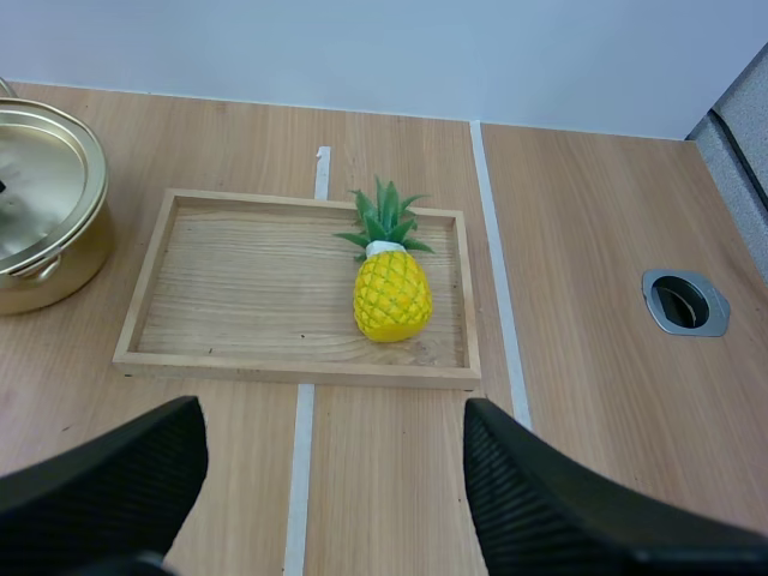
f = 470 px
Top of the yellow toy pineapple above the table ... 6.6 centimeters
